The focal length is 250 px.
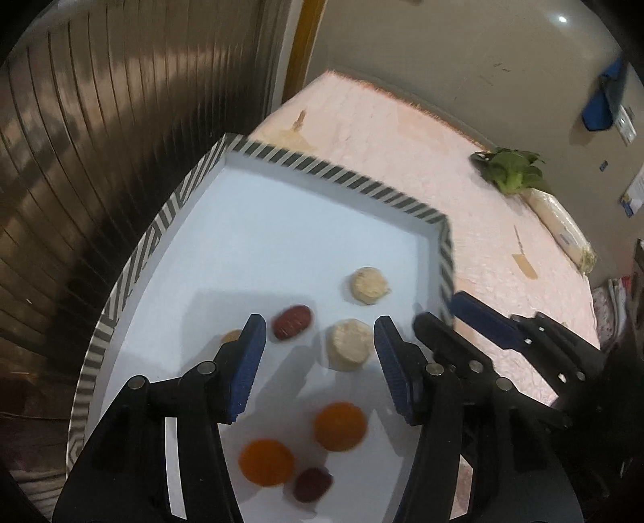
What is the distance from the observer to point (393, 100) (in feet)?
1.404

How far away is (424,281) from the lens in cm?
21.3

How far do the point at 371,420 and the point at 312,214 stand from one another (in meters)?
0.174

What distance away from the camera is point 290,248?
0.195m

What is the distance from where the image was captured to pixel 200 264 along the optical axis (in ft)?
0.558

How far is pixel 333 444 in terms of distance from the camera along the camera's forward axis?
0.113 metres

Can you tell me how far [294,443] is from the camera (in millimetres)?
129

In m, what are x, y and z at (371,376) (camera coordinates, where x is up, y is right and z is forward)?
(-0.082, 0.038, 0.163)

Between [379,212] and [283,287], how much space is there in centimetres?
11.7

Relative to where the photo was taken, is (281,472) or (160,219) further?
(160,219)

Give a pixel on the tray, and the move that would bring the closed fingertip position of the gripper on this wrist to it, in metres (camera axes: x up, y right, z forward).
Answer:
(306, 164), offset (0.122, -0.010, 0.076)

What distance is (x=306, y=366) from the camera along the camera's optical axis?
6.16 inches

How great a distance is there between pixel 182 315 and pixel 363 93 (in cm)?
48.6

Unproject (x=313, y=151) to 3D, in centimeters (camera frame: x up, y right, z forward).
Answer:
(13.0, -0.6, 26.7)

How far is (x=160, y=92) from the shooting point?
0.213 m

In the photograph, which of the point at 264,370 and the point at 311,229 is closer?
the point at 264,370

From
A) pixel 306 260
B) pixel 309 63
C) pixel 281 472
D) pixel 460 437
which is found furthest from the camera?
pixel 309 63

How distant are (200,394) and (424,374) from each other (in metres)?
0.073
